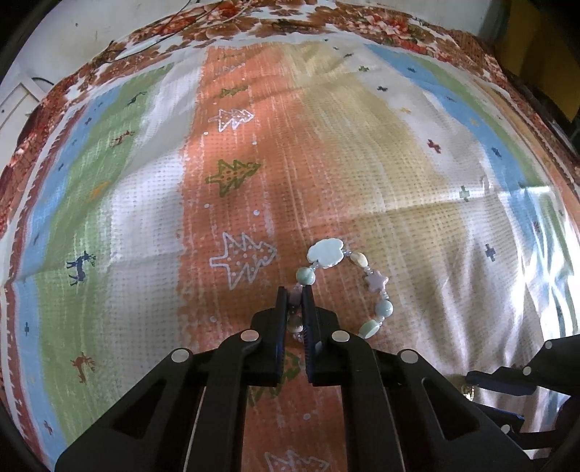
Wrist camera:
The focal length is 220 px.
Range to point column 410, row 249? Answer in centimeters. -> 13.4 centimeters
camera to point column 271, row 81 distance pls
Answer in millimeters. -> 219 millimeters
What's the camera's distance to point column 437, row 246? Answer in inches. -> 5.3 inches
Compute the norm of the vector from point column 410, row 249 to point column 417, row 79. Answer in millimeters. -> 332 millimeters
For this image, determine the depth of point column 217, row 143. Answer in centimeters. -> 17.0 centimeters
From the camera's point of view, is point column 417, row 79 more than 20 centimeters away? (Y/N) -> Y
